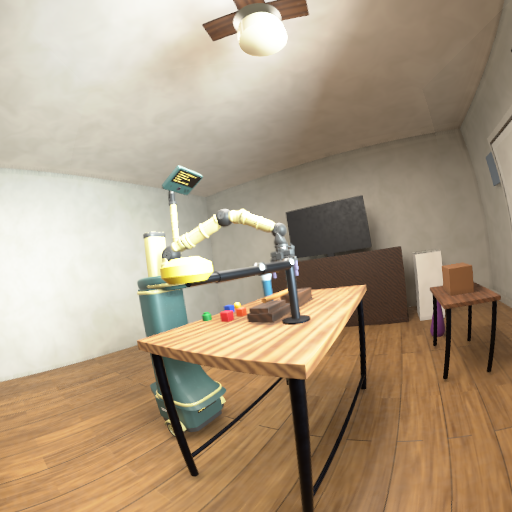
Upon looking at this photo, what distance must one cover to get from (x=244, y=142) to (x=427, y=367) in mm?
3328

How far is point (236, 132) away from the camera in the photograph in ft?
9.328

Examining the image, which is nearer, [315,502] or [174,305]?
[315,502]

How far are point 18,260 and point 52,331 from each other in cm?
102.3

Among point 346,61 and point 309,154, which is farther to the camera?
point 309,154

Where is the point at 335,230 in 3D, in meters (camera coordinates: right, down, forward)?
(1.160, -0.372, 3.457)

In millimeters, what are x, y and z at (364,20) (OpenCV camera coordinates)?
(819, -1777, 1117)

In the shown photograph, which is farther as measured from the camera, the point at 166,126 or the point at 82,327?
the point at 82,327

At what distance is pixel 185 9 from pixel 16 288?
337.6 centimetres

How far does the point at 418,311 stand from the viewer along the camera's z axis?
276.8 centimetres

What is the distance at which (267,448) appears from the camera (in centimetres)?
106.6

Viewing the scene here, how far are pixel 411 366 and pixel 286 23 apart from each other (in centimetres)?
282.5

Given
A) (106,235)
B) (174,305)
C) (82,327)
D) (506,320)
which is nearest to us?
(174,305)

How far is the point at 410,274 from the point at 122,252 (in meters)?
4.543

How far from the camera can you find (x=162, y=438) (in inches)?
46.53

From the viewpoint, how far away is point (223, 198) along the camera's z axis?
202.72 inches

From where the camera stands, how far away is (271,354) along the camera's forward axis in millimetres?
603

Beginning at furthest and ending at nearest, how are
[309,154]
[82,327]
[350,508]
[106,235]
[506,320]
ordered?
[309,154]
[106,235]
[82,327]
[506,320]
[350,508]

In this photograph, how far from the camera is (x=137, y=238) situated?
3790mm

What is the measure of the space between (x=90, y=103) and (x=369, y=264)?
11.864ft

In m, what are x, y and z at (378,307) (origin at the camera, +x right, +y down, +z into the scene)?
(1.590, 0.668, 2.882)

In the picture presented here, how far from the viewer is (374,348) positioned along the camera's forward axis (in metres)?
2.179

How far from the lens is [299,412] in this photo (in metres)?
0.546
